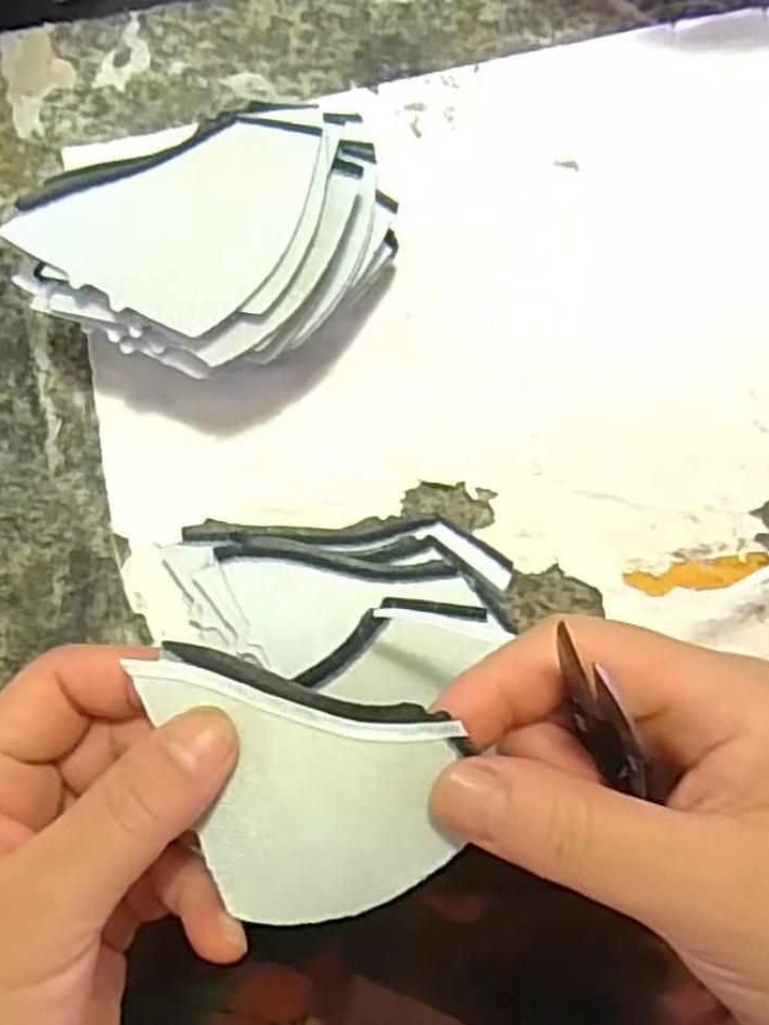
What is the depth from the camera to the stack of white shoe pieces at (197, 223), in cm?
26.7
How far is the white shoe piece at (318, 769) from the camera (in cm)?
19.9
